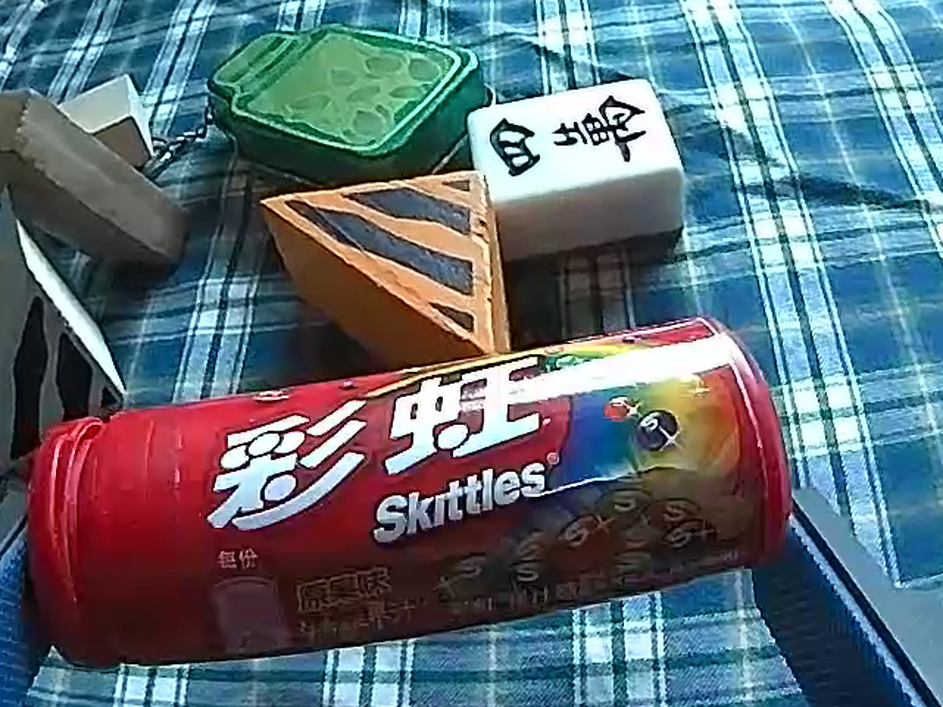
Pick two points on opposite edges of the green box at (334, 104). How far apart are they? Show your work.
Physical span ≈ 6.4 cm
Edges: (212, 116), (487, 89)
Apparent span = sqrt((487 - 212)^2 + (116 - 89)^2) = 276 px
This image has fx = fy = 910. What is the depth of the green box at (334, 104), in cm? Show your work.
Depth = focal length * physical span / apparent span = 910 * 6.4 / 276 = 21.1 cm
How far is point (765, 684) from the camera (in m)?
0.114
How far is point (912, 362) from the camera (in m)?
0.143
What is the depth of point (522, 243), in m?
0.172
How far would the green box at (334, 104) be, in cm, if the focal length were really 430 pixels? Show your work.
Depth = focal length * physical span / apparent span = 430 * 6.4 / 276 = 10.0 cm
